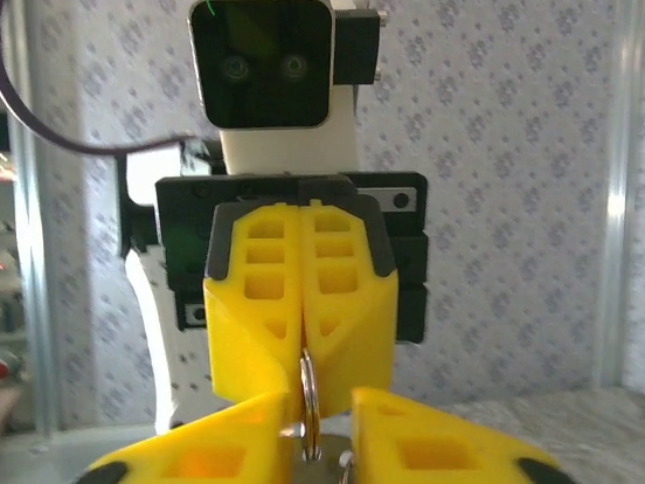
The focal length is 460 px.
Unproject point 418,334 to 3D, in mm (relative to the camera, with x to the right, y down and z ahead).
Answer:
(38, 37, 181)

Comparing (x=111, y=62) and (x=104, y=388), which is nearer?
(x=111, y=62)

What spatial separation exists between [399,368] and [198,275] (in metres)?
0.726

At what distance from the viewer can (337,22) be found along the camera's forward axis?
0.139 m

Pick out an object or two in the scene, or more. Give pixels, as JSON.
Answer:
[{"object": "keyring", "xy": [306, 385]}]

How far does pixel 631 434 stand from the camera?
0.698m

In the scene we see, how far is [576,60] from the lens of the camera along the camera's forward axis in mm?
837

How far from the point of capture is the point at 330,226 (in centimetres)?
14.1

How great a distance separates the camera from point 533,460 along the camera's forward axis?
0.064m

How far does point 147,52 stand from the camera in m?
0.699

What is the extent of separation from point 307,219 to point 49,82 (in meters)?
0.718

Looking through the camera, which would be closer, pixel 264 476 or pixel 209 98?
pixel 264 476

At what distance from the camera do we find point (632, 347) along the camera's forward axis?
879 millimetres

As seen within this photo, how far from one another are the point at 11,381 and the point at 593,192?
1169 millimetres

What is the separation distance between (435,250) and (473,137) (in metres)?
0.214

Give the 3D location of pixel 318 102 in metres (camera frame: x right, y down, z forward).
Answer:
(-0.001, -0.047, 0.153)

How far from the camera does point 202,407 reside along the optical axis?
0.448m

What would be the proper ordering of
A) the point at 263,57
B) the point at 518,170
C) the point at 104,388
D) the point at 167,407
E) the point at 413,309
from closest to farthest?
the point at 263,57 → the point at 413,309 → the point at 167,407 → the point at 104,388 → the point at 518,170
